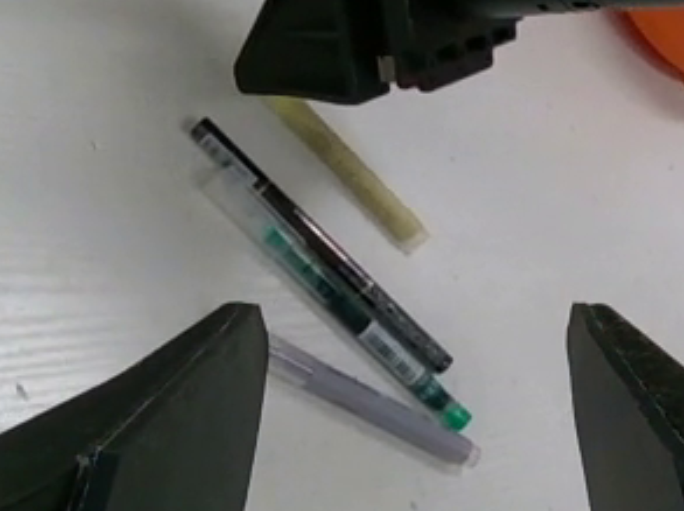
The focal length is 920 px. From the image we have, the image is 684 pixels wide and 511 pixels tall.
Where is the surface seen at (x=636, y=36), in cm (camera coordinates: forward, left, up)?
(58.4, -19.5, 14.6)

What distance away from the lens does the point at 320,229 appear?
367mm

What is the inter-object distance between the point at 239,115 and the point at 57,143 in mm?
77

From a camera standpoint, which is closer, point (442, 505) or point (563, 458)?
point (442, 505)

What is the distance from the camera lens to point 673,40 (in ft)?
1.819

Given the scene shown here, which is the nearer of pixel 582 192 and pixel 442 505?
pixel 442 505

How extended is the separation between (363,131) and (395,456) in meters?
0.146

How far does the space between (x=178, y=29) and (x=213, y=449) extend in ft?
0.943

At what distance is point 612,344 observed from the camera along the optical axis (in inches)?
4.60

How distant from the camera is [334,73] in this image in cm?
32.5

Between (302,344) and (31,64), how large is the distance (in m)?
0.141

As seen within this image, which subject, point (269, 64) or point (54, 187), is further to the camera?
point (269, 64)

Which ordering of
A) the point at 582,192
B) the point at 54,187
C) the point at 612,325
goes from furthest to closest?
the point at 582,192 > the point at 54,187 > the point at 612,325

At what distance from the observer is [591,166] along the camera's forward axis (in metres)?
0.497

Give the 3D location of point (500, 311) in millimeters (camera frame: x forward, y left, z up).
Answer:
(413, -73, -25)

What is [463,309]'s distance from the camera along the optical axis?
0.401 m

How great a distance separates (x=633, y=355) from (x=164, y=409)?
2.23 inches

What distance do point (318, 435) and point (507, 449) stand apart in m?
0.091

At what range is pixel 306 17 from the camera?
1.067 ft

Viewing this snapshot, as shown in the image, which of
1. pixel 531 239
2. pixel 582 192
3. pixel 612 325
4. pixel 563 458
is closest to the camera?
pixel 612 325

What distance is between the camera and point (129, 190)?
0.338 metres

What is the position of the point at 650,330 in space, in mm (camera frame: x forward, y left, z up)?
(466, -162, -39)

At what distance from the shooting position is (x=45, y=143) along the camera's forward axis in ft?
1.077
